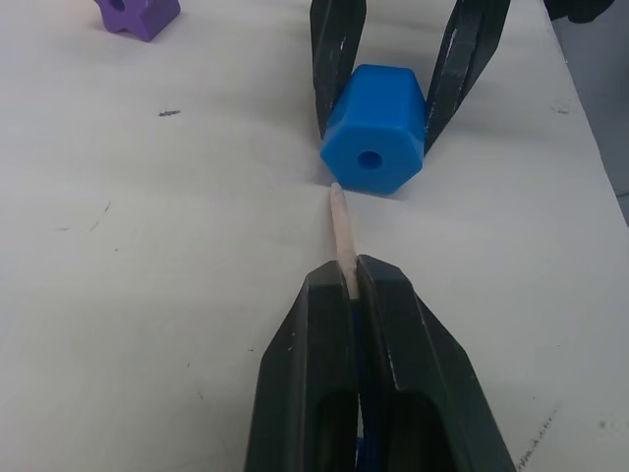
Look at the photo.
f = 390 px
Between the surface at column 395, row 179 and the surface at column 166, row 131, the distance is 8.4 centimetres.
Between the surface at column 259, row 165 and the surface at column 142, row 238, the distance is 4.4 centimetres.
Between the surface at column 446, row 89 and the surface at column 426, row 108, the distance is 0.8 centimetres.
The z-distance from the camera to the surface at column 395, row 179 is 11.9 centimetres.
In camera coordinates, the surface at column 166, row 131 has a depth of 14.0 centimetres.
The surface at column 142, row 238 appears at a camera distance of 11.5 centimetres.
